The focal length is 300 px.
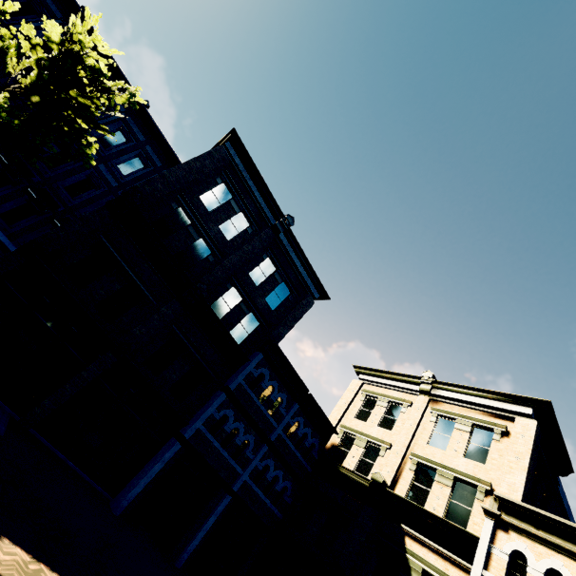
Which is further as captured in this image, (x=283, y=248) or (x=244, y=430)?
(x=283, y=248)

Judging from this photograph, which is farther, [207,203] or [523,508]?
[207,203]

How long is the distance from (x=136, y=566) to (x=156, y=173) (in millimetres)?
18257

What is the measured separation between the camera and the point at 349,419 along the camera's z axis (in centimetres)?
2049

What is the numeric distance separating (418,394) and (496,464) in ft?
17.6

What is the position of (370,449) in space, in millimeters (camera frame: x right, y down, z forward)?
(4804, 9445, 18089)

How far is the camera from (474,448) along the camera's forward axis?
15345mm

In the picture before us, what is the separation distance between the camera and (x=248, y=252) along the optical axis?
56.4ft

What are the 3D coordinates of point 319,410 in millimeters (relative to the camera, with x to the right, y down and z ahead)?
(1931, 7493, 18881)

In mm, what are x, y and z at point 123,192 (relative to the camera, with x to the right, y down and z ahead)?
(-7289, -4225, 13291)

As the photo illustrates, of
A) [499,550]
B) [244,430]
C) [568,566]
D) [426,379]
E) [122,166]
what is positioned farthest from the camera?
[426,379]

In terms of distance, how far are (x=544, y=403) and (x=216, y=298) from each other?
1688cm

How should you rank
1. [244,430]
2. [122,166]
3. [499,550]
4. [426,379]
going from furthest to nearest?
[426,379] > [122,166] > [244,430] > [499,550]

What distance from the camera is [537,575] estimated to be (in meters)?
10.4

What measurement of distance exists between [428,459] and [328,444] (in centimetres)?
622

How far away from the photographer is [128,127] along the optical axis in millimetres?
17508

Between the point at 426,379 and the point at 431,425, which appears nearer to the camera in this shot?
the point at 431,425

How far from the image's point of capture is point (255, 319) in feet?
57.9

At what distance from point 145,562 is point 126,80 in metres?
22.7

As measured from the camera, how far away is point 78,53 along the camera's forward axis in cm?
975

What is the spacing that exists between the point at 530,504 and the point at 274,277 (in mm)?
16377

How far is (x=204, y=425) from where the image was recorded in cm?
1462

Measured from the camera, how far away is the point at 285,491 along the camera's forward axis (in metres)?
17.5
